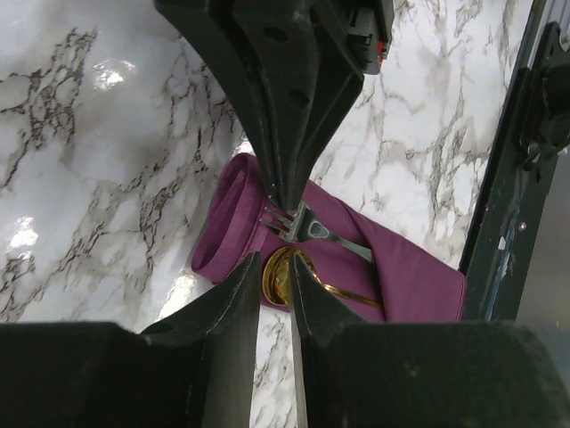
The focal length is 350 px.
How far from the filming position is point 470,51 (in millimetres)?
375

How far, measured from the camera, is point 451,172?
36.2 cm

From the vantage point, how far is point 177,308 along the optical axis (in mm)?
213

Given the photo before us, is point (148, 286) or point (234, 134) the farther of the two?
point (234, 134)

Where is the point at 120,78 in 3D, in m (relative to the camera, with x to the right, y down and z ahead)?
(-0.093, -0.078, 0.193)

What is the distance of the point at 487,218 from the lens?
403 mm

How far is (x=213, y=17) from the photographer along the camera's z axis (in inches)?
4.05

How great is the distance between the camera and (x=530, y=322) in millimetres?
460

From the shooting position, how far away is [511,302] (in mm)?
432

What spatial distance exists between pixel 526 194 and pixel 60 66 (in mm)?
509

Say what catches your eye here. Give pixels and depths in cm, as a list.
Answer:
- gold spoon (279, 278): 22.1 cm
- narrow plum-purple case (406, 267): 29.8 cm
- silver fork (313, 234): 22.2 cm

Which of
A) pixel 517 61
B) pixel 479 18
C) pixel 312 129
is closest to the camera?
pixel 312 129

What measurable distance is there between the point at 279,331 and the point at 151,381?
220mm

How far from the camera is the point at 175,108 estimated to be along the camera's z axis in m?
0.210

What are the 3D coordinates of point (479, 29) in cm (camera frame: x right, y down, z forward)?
(21.4, -20.9, 38.4)

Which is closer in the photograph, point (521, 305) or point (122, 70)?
point (122, 70)

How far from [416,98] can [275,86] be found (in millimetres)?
245

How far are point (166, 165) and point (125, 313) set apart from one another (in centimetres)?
8.9
